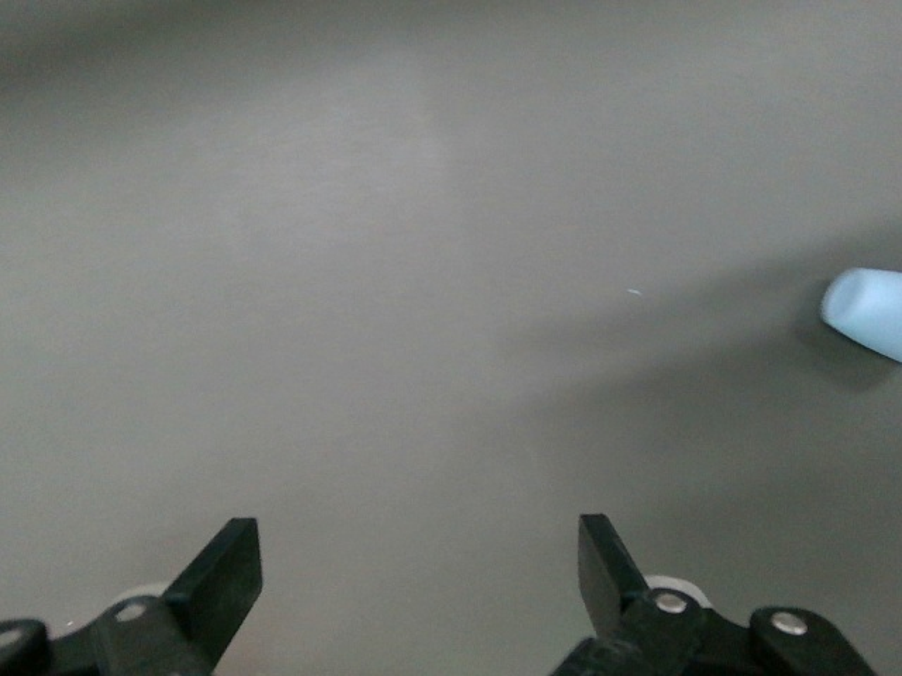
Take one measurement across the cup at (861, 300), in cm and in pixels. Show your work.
Actual size ≈ 6.6 cm
Endpoints: (861, 268), (861, 345)
Size in pixels = 345 - 268 = 77 px
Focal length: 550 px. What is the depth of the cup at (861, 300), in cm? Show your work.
Distance = focal length × actual size / size in pixels = 550 × 6.6 / 77 = 47.1 cm
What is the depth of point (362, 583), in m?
0.593
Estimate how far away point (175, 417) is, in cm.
56.2
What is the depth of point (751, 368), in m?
0.519
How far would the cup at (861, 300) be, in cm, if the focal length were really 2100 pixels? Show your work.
Distance = focal length × actual size / size in pixels = 2100 × 6.6 / 77 = 180.0 cm
